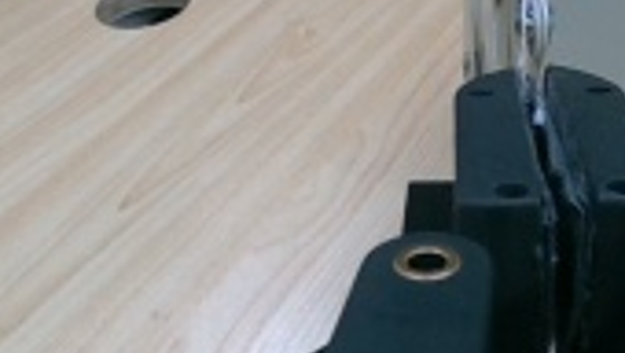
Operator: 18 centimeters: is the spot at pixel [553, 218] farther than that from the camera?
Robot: No
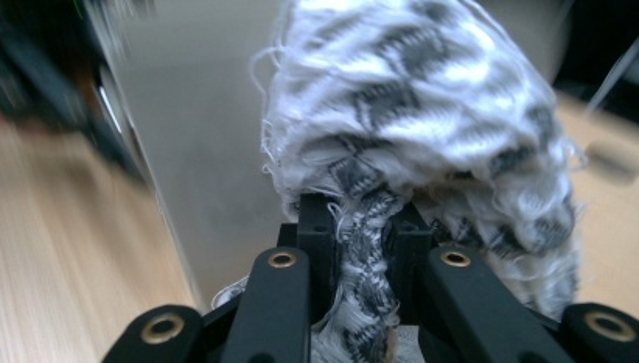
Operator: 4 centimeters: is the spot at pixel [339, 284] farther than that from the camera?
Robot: Yes
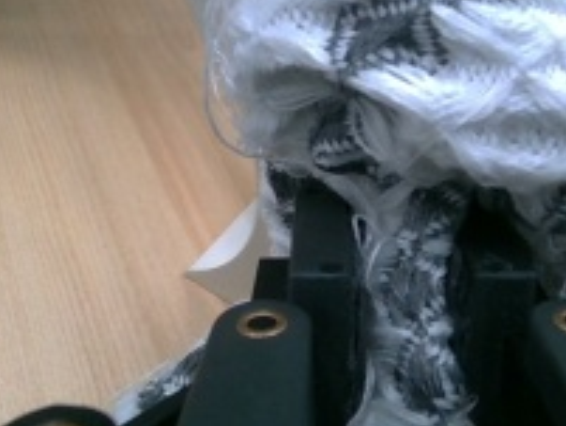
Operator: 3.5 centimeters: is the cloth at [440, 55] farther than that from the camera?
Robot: Yes
